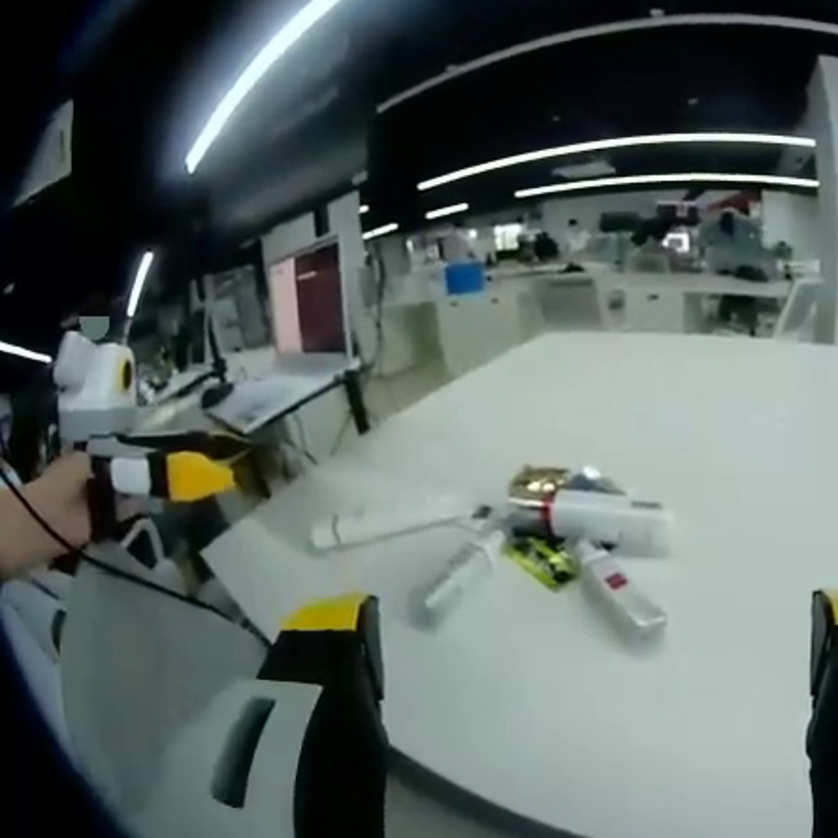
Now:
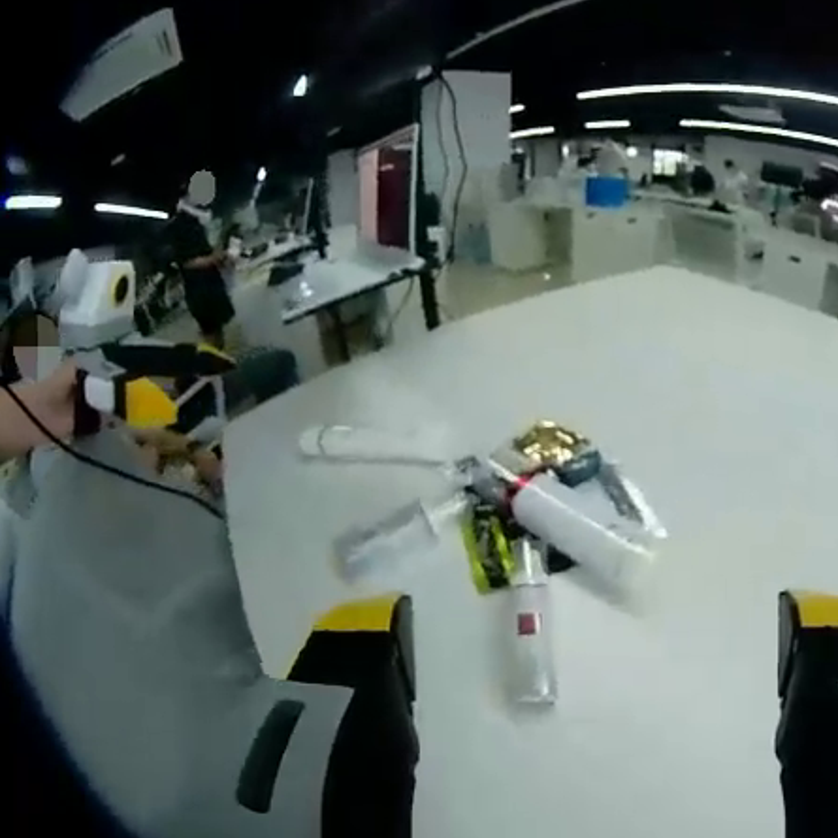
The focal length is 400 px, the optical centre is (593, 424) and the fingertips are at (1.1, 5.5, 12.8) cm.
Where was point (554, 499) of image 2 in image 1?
[580, 505]
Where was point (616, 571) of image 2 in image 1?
[648, 538]
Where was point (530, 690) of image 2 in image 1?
[643, 618]
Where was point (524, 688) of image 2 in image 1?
[637, 619]
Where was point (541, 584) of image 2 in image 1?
[606, 557]
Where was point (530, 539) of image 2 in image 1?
[574, 539]
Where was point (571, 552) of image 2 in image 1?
[608, 538]
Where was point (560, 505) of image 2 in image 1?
[586, 507]
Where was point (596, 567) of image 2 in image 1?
[631, 541]
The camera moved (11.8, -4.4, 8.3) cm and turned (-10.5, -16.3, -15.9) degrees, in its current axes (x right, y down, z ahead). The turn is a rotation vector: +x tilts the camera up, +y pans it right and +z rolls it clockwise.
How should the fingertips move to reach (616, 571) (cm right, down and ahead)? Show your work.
Match in image 1: (648, 538)
Lens distortion: small
Corrected for the turn = (648, 538) rotated by (10.5, 16.3, 15.9) degrees = (741, 495)
Disparity in x = 741 - 616 = 125 px
Pixels from centre = 741 - 593 = 148 px
Depth = (focal length * move right - pixels from centre * move ahead) / disparity = (400 * 11.8 - 148 * 8.3) / 125 = (4720 - 1228.4) / 125 = 3491.6 / 125 = 27.9 cm
Right of the camera ≈ 1.7 cm
Down from the camera ≈ 10.8 cm
Offset = (right, down, depth) - fingertips = (1.7, 10.8, 27.9) - (1.1, 5.5, 12.8) = (0.6, 5.3, 15.1) cm
Would the fingertips close on that exact spot? no
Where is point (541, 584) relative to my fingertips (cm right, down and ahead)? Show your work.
Match in image 1: (606, 557)
Lens distortion: small
Corrected for the turn = (606, 557) rotated by (10.5, 16.3, 15.9) degrees = (692, 498)
Disparity in x = 692 - 541 = 151 px
Pixels from centre = 692 - 593 = 99 px
Depth = (focal length * move right - pixels from centre * move ahead) / disparity = (400 * 11.8 - 99 * 8.3) / 151 = (4720 - 821.7) / 151 = 3898.3 / 151 = 25.8 cm
Right of the camera ≈ -3.6 cm
Down from the camera ≈ 11.0 cm
Offset = (right, down, depth) - fingertips = (-3.6, 11.0, 25.8) - (1.1, 5.5, 12.8) = (-4.7, 5.5, 13.0) cm
Would the fingertips close on that exact spot? no
